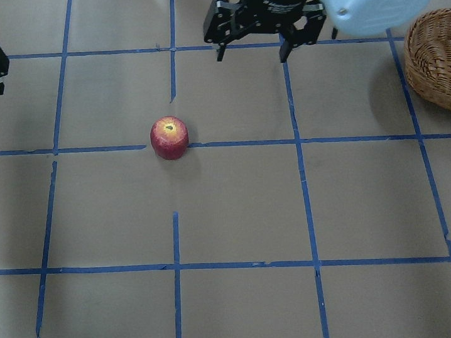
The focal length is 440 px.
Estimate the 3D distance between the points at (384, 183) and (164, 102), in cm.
45.6
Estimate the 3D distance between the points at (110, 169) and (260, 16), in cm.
46.2
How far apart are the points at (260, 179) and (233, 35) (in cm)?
35.4
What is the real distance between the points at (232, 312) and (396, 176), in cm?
40.5
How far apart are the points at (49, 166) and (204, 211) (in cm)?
32.2
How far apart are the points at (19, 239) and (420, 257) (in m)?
0.725
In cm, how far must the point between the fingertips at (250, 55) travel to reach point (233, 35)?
7.7
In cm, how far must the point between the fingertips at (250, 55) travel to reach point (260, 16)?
12.7
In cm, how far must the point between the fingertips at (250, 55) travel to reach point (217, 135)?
27.3
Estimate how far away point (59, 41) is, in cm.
100.6
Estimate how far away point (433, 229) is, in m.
0.794
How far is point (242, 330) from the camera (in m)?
0.737
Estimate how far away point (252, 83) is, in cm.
93.7
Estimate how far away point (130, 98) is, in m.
0.939
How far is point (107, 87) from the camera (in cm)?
95.1
